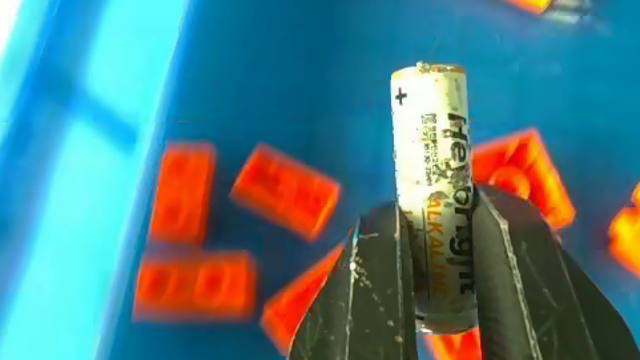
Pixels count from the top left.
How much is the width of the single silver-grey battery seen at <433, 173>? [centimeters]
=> 1.4cm
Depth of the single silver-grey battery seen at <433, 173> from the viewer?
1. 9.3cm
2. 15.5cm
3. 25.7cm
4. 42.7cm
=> 1. 9.3cm
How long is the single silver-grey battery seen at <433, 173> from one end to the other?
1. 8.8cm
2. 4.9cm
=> 2. 4.9cm
